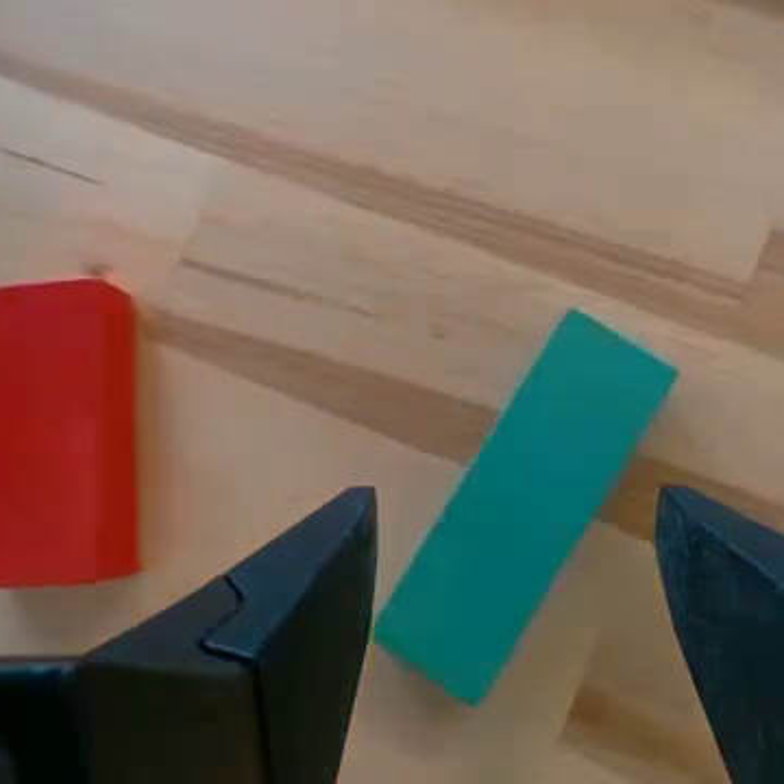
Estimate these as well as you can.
Q1. I need to know whether the red block at (49,532) is less than 60 millimetres from the hand's fingertips.
A1. no

Q2. Give the up/down error between the gripper's forward axis and the green block at (591,393), measured in the wrist camera view. Measure in mm. Tell me briefly.
A2. 9 millimetres up.

Q3. what's the forward distance to the green block at (591,393) from the fingertips along the tool axis
Measure in mm. Answer in a sentence.
A3. That'd be 29 millimetres.

Q4. What's the lateral misalignment of the green block at (591,393) relative to the jaws? Measure in mm. Tell me briefly.
A4. Best guess: 14 millimetres to the right.

